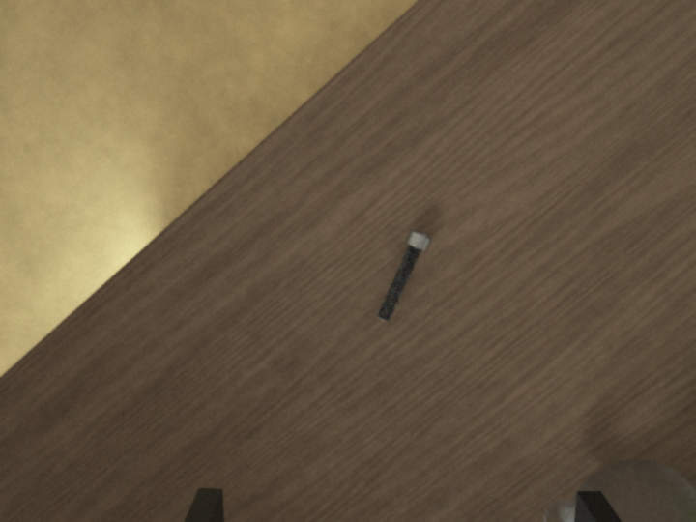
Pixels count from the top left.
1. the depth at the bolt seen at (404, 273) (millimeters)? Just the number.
309
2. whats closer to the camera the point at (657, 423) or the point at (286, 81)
point at (657, 423)
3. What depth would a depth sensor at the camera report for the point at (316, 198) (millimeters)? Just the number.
311
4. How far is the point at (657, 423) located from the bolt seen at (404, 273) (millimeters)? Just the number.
170
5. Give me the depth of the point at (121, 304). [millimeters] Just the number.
322
